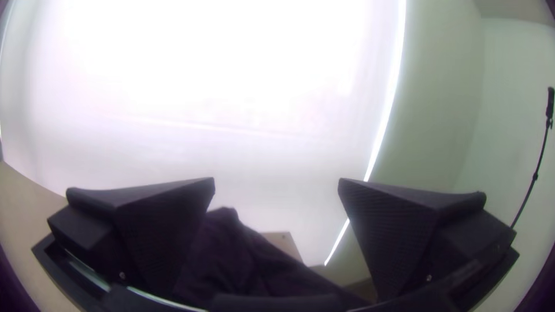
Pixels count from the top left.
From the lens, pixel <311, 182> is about 22.7 inches away.
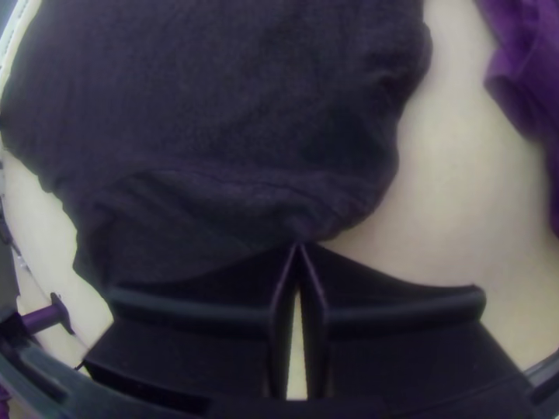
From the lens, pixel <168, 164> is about 6.4 inches away.
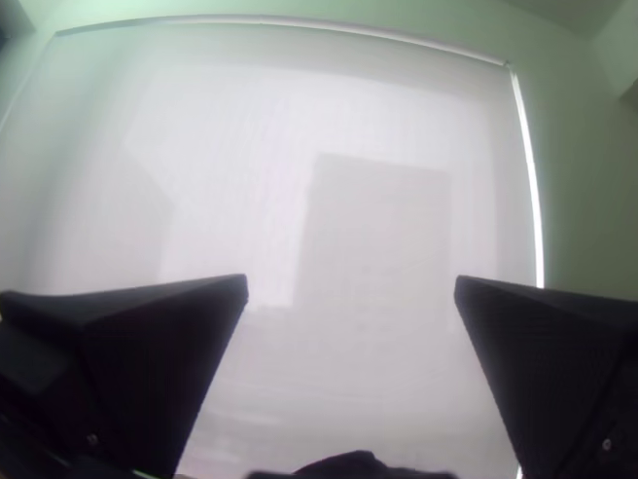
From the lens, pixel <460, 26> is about 35.8 inches away.
